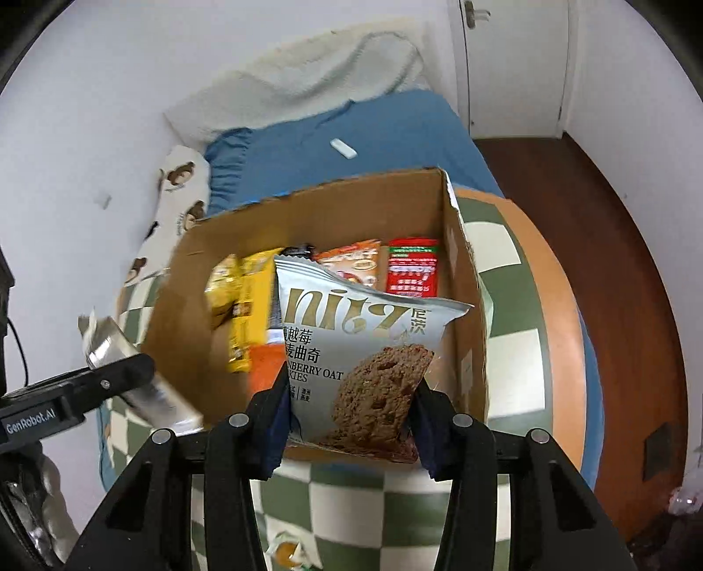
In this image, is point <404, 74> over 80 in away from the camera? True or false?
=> false
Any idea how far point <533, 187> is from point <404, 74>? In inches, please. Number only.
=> 37.5
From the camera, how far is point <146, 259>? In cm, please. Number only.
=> 94.4
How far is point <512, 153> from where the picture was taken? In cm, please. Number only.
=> 135.6
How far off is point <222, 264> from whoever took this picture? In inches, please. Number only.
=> 13.0
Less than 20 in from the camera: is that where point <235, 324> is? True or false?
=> true
